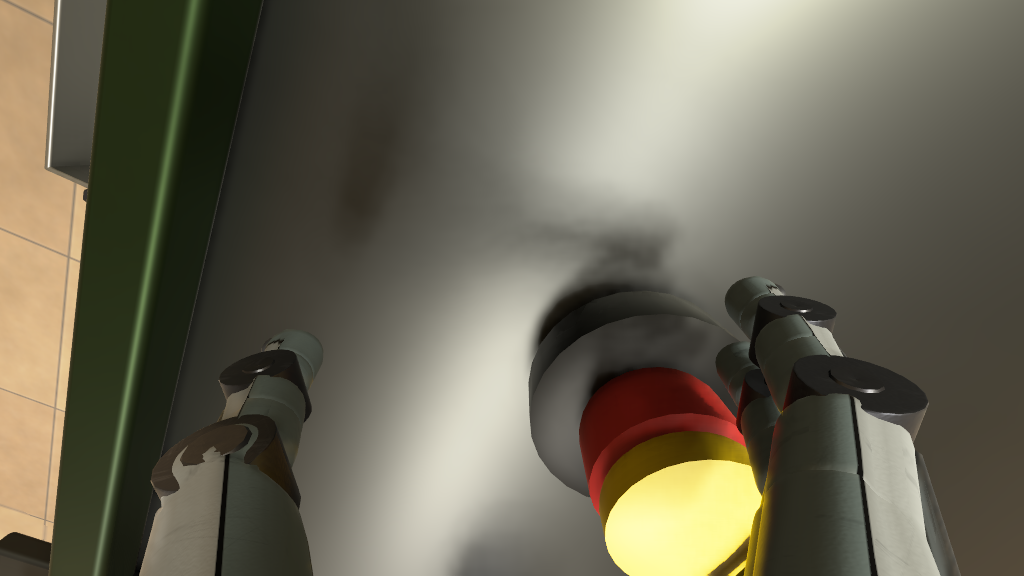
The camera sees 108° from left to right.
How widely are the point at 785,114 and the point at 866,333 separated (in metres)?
0.12

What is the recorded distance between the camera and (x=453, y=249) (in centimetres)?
17.4

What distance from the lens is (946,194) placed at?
16.1 centimetres

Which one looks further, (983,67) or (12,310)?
(12,310)

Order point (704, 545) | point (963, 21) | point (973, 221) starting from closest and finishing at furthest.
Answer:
point (704, 545)
point (963, 21)
point (973, 221)

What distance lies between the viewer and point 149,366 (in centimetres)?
17.2

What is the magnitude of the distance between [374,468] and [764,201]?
9.64 inches

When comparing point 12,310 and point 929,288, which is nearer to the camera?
point 929,288

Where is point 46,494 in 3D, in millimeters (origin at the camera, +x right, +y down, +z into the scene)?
(-1762, 782, 1429)

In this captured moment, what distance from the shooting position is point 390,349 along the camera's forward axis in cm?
19.3

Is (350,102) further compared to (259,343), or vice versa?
(259,343)

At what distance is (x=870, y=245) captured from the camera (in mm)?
169

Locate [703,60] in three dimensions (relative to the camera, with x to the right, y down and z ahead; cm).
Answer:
(7.4, -8.8, 14.6)

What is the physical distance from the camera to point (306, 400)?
0.11 metres

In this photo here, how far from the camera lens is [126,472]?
192 mm

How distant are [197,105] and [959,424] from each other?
382 mm

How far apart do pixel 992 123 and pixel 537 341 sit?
20.6 cm

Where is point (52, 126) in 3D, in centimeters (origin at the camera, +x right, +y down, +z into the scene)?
(-90.8, -31.9, 74.5)

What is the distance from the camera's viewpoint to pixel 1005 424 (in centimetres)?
20.1

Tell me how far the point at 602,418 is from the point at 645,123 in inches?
4.67

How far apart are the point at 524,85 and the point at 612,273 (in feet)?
0.29

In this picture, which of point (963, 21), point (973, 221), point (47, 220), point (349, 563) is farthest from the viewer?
point (47, 220)

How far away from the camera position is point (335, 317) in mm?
187
